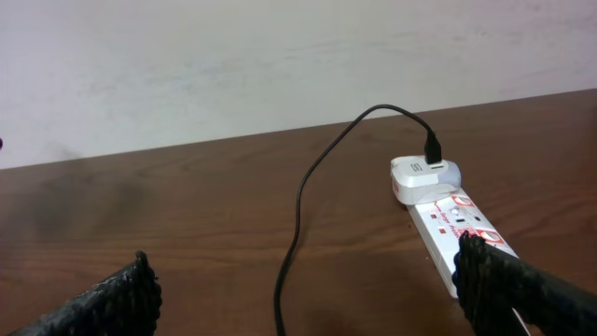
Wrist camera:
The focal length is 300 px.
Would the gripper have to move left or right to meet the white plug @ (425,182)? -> Right.
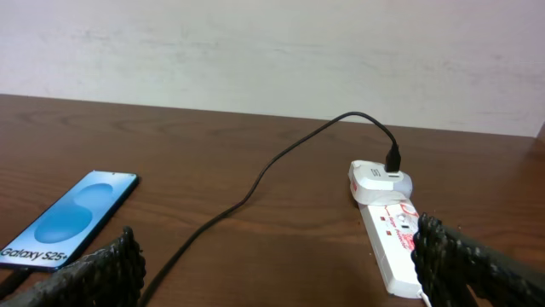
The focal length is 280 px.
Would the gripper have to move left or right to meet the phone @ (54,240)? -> Left.
